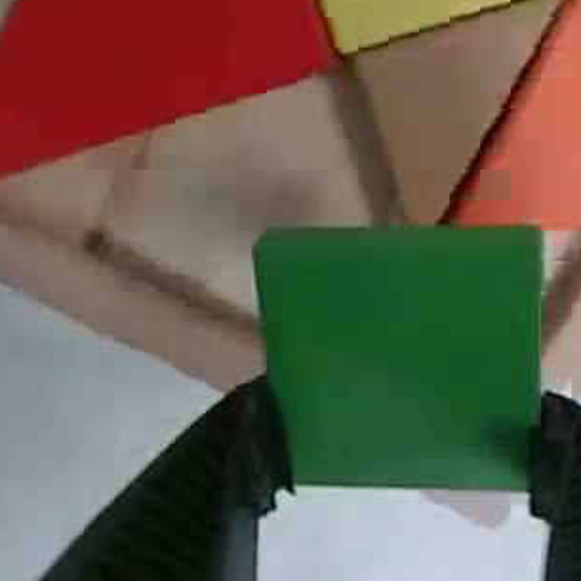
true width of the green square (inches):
1.4
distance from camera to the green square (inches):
4.3
